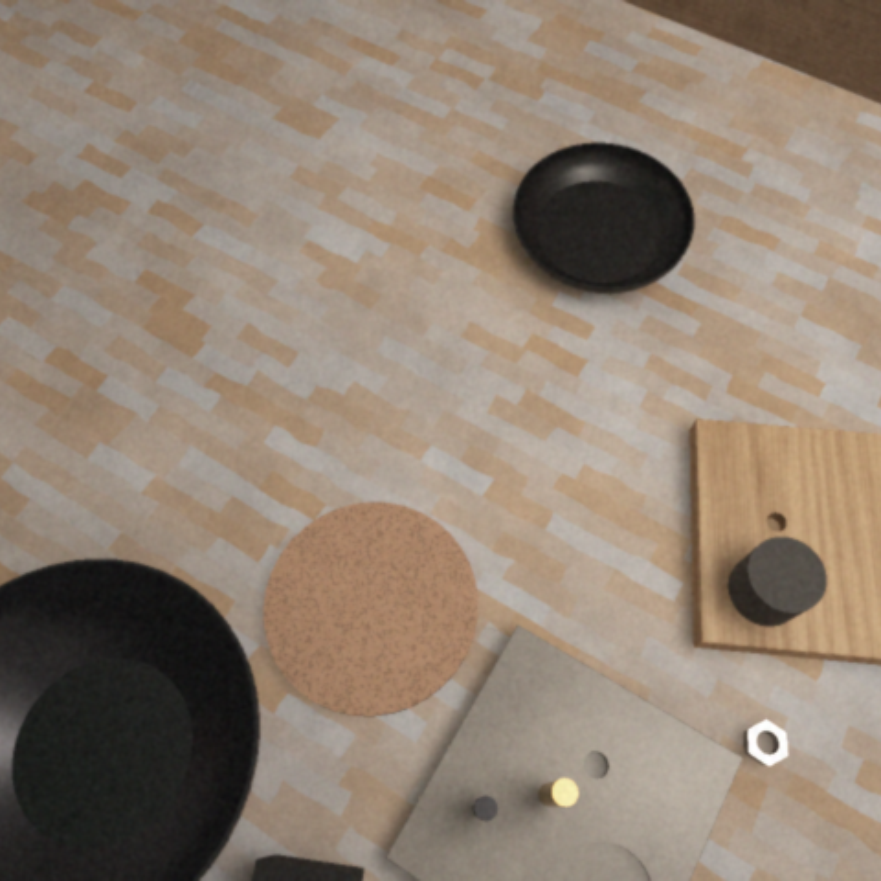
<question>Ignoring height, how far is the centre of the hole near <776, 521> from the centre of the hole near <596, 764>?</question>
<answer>roughly 0.143 m</answer>
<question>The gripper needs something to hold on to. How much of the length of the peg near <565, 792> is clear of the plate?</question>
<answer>roughly 0.057 m</answer>
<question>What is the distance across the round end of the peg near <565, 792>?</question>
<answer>roughly 0.009 m</answer>
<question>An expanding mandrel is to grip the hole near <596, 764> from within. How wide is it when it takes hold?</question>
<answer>roughly 0.011 m</answer>
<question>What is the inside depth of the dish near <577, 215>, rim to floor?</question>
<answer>roughly 0.016 m</answer>
